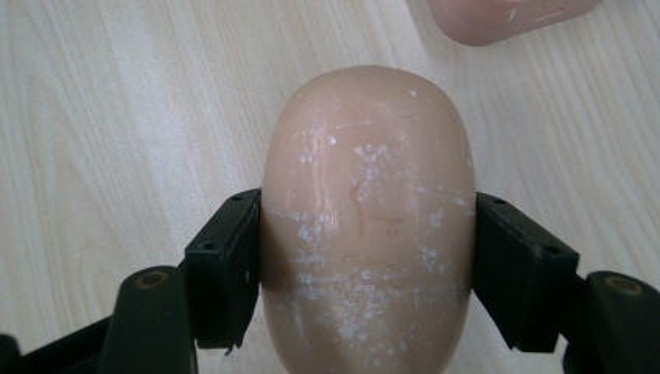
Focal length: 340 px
- additional distance pixel (657, 265) beyond pixel (386, 262): 0.086 m.
- real distance pixel (596, 181) to pixel (386, 262): 0.143 m.
- pixel (277, 179) distance from lens: 0.074 m.
- far object pixel (596, 181) vs pixel (294, 172): Pixel (596, 181).
- straight-line distance pixel (593, 265) to pixel (657, 265): 0.029 m.
